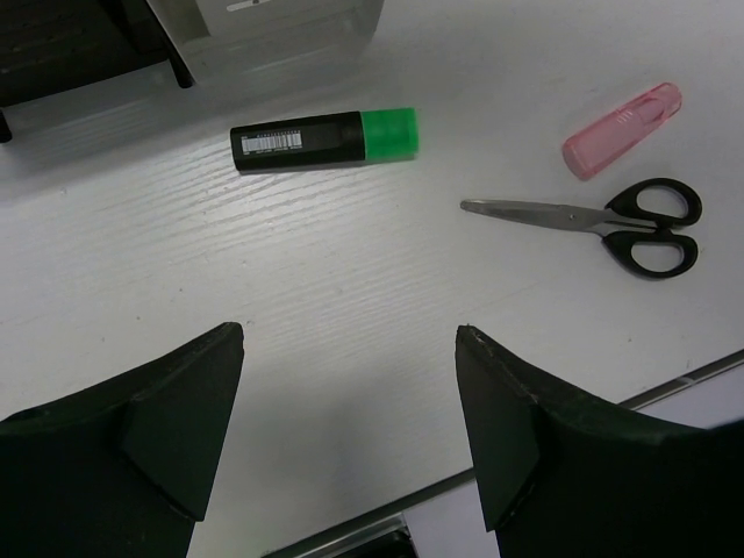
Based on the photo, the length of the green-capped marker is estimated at 0.10 m.
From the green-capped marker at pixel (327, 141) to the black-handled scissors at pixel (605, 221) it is 0.18 m.
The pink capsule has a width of 0.03 m.
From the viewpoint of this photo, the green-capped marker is 0.25 m away.
